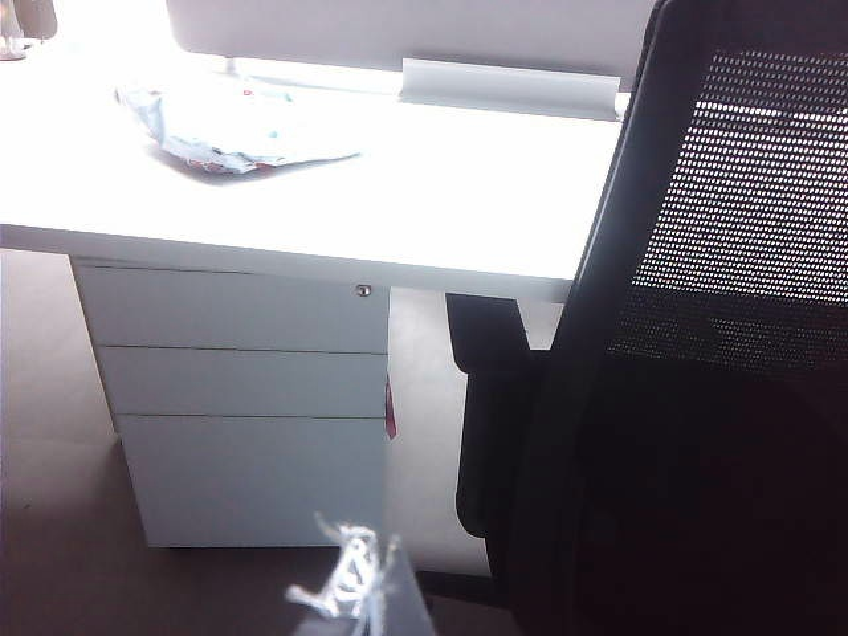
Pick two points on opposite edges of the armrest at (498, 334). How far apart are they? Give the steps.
Physical span ≈ 7.8 cm
Edges: (451, 334), (525, 334)
Span in the image = 525 − 451 = 74 px
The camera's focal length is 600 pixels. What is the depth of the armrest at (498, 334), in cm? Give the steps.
Depth = focal length × physical span ÷ span in the image = 600 × 7.8 ÷ 74 = 63.2 cm
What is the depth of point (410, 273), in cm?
50.3
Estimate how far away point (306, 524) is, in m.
1.014
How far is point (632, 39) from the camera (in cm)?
100.4
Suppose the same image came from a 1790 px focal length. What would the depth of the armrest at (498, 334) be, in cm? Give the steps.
Depth = focal length × physical span ÷ span in the image = 1790 × 7.8 ÷ 74 = 188.7 cm
